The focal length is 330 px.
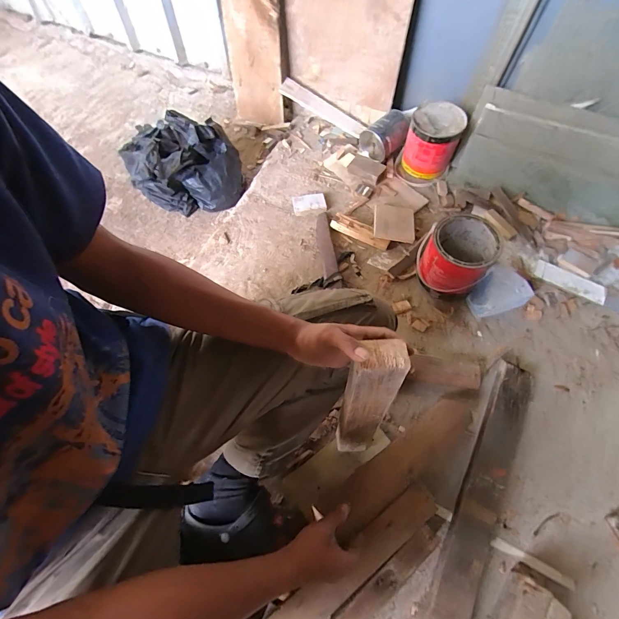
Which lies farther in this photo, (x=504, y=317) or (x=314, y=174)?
(x=314, y=174)

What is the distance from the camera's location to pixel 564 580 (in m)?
0.604

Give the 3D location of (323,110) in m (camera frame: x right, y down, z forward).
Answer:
(0.049, -0.684, 1.125)

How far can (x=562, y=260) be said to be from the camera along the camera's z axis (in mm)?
907

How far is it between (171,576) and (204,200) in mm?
935

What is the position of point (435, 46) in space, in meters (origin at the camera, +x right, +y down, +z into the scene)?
(0.418, -0.877, 1.089)

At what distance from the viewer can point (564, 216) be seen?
0.942 meters

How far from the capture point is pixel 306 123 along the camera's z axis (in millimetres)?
1174

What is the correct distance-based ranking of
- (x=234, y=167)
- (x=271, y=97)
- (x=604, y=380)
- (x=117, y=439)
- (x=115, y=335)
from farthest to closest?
(x=271, y=97)
(x=234, y=167)
(x=604, y=380)
(x=115, y=335)
(x=117, y=439)

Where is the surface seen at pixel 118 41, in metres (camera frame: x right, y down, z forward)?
(-0.844, -1.183, 1.442)

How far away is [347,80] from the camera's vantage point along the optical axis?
1074 millimetres

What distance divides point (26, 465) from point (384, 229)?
0.868 m

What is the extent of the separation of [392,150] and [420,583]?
43.46 inches

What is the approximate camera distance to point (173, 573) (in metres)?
0.331

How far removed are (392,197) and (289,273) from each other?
416 mm

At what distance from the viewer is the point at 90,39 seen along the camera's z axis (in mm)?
1492

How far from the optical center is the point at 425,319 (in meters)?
0.835

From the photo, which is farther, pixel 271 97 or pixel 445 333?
pixel 271 97

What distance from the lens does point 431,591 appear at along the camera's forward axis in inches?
23.08

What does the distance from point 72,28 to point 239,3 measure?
1.092m

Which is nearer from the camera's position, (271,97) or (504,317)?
(504,317)

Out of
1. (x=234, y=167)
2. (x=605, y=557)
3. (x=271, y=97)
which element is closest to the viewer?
(x=605, y=557)

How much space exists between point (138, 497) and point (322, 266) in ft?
2.197
